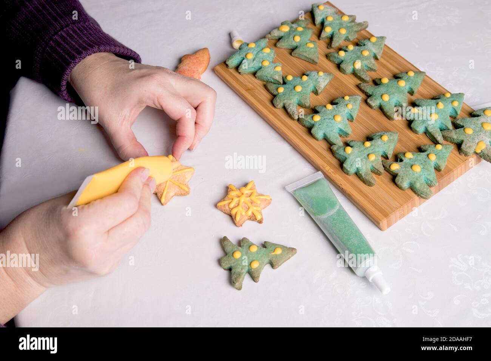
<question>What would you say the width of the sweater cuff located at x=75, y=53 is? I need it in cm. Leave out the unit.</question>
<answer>8.5</answer>
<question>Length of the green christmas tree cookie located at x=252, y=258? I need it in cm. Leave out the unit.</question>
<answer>7.2</answer>
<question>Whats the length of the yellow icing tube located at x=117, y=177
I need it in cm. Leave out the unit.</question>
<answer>9.9</answer>
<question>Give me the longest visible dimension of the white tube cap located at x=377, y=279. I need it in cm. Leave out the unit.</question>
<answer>2.8</answer>
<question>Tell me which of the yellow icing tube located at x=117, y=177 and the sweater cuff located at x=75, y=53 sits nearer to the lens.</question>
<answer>yellow icing tube</answer>
